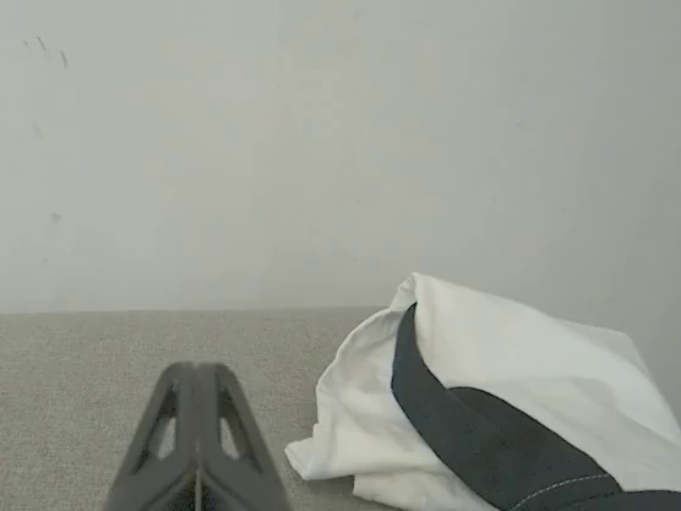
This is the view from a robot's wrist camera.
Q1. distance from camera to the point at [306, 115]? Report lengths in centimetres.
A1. 59.5

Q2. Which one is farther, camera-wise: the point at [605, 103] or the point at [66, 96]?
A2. point at [605, 103]

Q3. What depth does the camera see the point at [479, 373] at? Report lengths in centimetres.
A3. 34.5

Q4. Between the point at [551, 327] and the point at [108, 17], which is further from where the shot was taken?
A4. point at [108, 17]

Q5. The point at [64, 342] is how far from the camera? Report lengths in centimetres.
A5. 40.2

